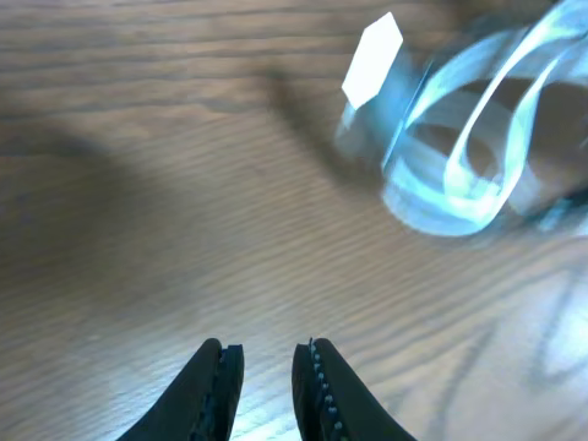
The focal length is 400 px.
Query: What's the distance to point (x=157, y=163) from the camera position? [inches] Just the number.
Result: 7.8
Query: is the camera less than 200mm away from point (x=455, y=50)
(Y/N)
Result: N.
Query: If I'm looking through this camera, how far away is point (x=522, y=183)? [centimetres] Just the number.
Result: 30.9
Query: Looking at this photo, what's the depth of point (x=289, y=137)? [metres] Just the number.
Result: 0.234
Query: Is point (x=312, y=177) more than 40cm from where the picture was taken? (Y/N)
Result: N.
